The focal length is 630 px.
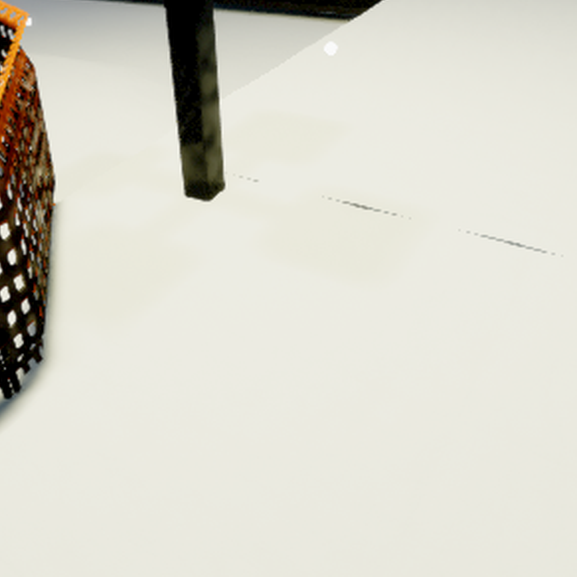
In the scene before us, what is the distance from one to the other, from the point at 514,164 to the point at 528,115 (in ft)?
2.53

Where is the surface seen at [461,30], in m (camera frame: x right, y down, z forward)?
(1.58, -2.45, 6.16)

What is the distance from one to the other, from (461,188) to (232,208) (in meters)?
1.30

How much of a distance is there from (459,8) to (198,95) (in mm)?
4587

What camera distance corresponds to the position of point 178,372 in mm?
2533

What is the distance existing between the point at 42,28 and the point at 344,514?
8617mm

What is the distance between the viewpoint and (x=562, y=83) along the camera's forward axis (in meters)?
4.99

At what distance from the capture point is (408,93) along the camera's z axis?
4.89 m

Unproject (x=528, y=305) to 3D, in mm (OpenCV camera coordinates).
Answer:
(1004, 63, 2910)

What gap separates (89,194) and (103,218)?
11.3 inches

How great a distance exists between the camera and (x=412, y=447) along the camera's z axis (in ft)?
7.51

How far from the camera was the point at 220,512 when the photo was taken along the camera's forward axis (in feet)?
6.73

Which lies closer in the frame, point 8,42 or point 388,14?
point 8,42

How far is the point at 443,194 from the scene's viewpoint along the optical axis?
3.68m

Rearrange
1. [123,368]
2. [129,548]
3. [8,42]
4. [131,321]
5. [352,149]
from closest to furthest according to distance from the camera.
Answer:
1. [129,548]
2. [123,368]
3. [131,321]
4. [8,42]
5. [352,149]

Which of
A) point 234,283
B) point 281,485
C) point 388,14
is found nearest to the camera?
point 281,485

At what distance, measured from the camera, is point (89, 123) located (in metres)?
4.94

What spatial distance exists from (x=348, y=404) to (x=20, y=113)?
1.82 m

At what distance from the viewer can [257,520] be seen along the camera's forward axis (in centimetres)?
204

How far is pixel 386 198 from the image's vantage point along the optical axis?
3.65 m

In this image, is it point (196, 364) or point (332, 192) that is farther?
point (332, 192)

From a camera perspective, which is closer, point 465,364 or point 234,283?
point 465,364

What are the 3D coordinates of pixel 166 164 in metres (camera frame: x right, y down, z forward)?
(-0.81, -0.81, 4.00)
